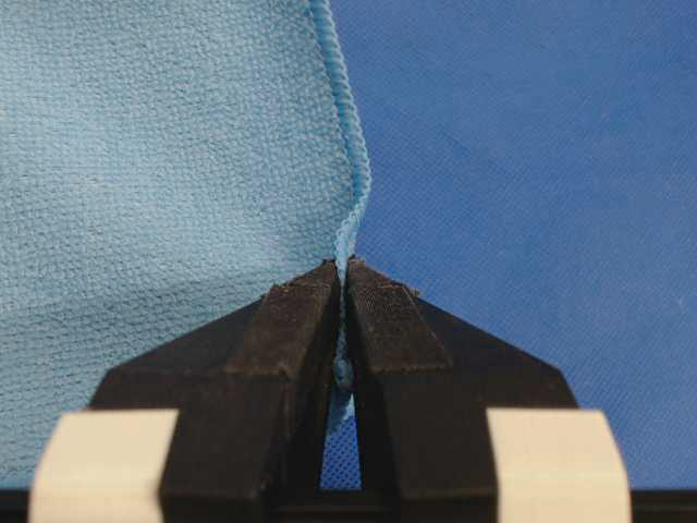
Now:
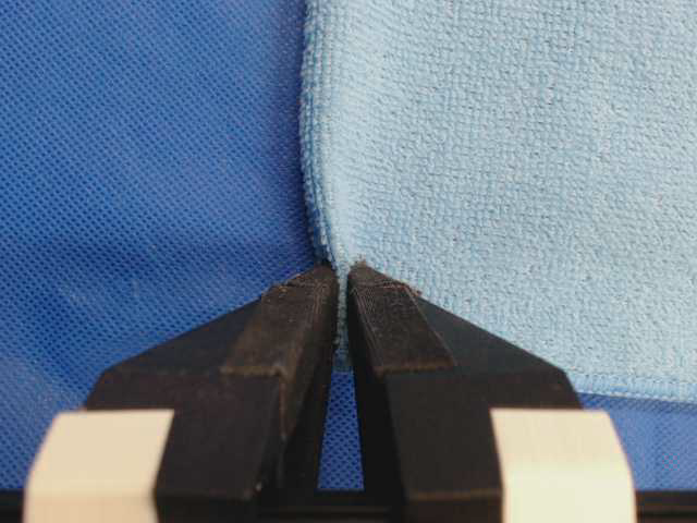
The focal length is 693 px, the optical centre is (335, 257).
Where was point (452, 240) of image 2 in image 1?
out of view
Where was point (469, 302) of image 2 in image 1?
out of view
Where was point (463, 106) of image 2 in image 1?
out of view
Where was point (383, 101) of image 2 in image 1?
out of view
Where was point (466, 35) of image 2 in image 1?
out of view
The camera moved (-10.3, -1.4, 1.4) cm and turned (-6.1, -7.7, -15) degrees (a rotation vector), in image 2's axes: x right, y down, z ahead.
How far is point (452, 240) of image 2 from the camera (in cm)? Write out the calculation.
Match in image 1: out of view, so can't triangulate
Depth by eye: about 16.3 cm
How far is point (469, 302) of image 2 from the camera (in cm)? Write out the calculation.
Match in image 1: out of view, so can't triangulate
Depth by eye: about 16.3 cm
